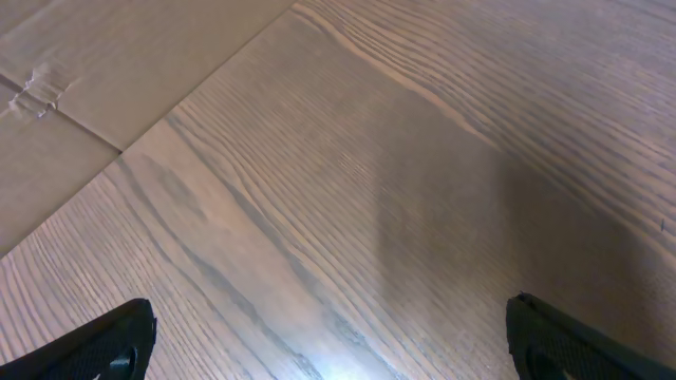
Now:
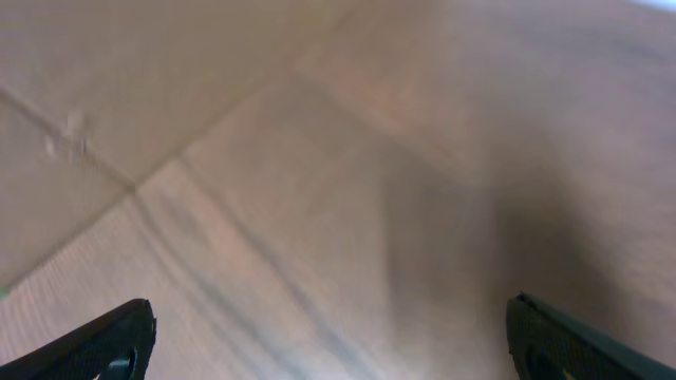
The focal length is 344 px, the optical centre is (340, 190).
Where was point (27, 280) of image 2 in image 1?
[12, 253]
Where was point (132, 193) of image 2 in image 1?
[118, 159]
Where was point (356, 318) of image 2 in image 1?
[365, 299]
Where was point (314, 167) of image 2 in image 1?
[318, 129]
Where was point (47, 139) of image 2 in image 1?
[11, 101]
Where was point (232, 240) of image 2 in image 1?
[228, 211]
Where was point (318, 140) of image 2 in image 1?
[322, 99]
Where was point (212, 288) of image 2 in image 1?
[207, 264]
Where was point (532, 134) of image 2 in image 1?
[571, 91]
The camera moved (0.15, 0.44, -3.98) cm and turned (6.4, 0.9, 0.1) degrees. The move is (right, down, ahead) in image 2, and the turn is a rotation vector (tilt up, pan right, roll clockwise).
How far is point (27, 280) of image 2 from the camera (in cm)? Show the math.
In image 1: (12, 253)
Lens distortion: small
With the camera's turn undone = (12, 253) rotated by (-6.4, -0.9, -0.1) degrees = (-8, 296)
Disparity in x = -8 - 27 = -35 px
Pixels from centre = -8 - 340 = -348 px
Depth = (focal length · move right - pixels from centre · move ahead) / disparity = (344 · 0.15 - (-348) · (-3.98)) / (-35) = (51.6 - 1385.04) / (-35) = -1333.44 / (-35) = 38.1 cm
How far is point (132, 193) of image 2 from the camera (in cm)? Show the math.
In image 1: (118, 159)
Lens distortion: small
With the camera's turn undone = (118, 159) rotated by (-6.4, -0.9, -0.1) degrees = (111, 198)
Disparity in x = 111 - 132 = -21 px
Pixels from centre = 111 - 340 = -229 px
Depth = (focal length · move right - pixels from centre · move ahead) / disparity = (344 · 0.15 - (-229) · (-3.98)) / (-21) = (51.6 - 911.42) / (-21) = -859.82 / (-21) = 40.9 cm
